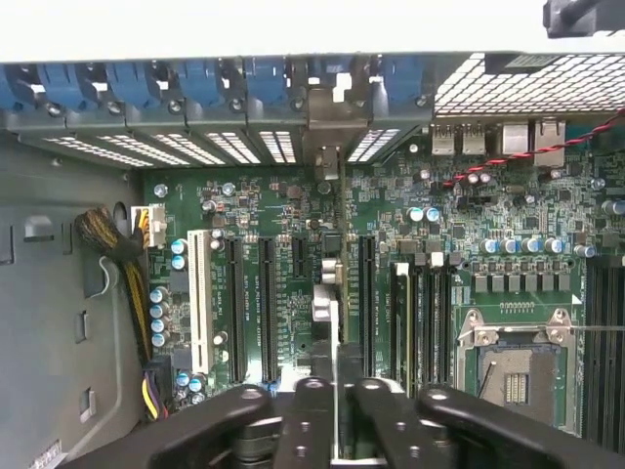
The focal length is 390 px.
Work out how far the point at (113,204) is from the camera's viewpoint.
0.213 m.

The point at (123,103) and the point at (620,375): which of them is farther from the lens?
Probably the point at (620,375).

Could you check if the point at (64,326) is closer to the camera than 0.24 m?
yes

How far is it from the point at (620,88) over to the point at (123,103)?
Just about 0.195 m.

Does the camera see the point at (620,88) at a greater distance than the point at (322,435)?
yes

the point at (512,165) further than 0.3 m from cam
no

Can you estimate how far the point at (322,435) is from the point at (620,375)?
My estimate is 0.256 m.

